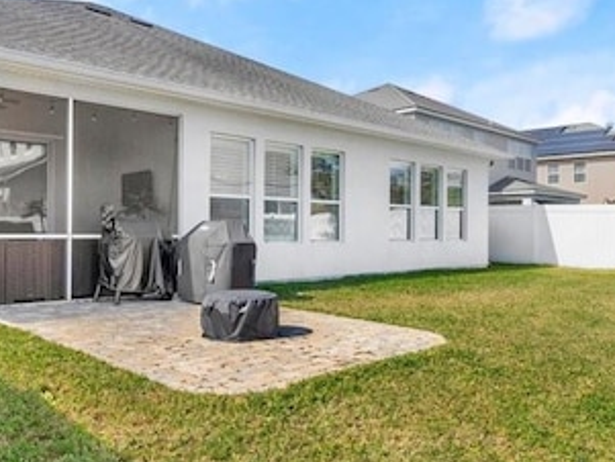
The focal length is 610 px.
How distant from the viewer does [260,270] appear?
10705mm

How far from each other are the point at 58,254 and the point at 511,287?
7.89 m

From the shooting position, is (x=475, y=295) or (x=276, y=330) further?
(x=475, y=295)

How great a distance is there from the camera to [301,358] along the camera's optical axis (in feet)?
17.9

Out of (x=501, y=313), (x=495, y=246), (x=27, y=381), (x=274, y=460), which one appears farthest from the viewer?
(x=495, y=246)

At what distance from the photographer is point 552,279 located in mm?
13468

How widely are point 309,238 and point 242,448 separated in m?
7.95

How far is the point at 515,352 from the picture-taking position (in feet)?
19.5

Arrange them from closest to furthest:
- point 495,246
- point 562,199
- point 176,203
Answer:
point 176,203, point 495,246, point 562,199

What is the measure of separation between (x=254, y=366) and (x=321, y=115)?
6771mm

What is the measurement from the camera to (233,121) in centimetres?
1025

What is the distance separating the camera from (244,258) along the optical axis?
26.9 ft

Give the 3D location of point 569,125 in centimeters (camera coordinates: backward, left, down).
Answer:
(-3922, -1686, -676)

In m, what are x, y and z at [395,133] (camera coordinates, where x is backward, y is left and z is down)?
(-12.68, -1.83, -2.00)

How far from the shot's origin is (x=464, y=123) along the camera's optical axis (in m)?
28.2

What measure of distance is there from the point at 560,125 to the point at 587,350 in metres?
37.5

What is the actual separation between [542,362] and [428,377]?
1.32 metres

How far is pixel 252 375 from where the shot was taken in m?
4.93

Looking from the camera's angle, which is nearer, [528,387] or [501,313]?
[528,387]

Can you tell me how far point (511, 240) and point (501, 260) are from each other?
700 millimetres

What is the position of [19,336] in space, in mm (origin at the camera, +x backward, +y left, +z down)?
(-5992, 2778, 1019)

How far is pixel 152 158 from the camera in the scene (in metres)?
10.8

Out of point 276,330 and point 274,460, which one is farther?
point 276,330
